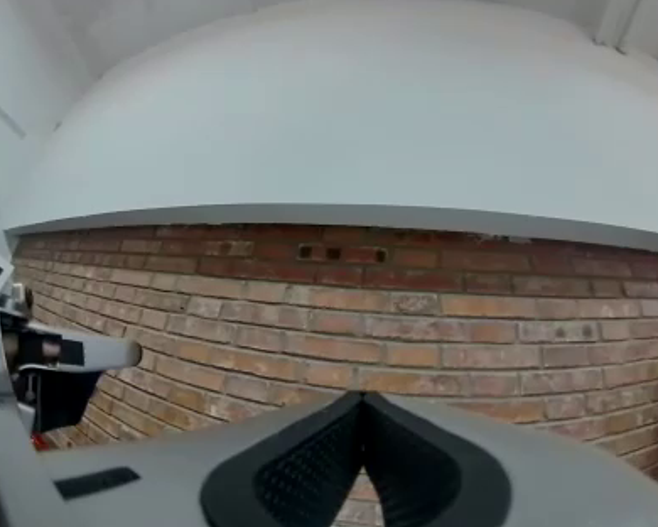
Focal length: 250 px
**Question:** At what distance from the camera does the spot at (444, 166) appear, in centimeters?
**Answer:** The spot at (444, 166) sits about 51.6 cm away.

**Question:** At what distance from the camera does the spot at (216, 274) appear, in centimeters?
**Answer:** The spot at (216, 274) sits about 69.0 cm away.

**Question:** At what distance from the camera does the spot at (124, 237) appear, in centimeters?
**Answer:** The spot at (124, 237) sits about 85.4 cm away.

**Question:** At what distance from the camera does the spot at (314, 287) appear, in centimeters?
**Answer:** The spot at (314, 287) sits about 61.2 cm away.

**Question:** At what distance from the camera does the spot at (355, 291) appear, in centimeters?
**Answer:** The spot at (355, 291) sits about 58.7 cm away.

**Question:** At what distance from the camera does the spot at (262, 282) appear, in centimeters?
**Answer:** The spot at (262, 282) sits about 64.8 cm away.

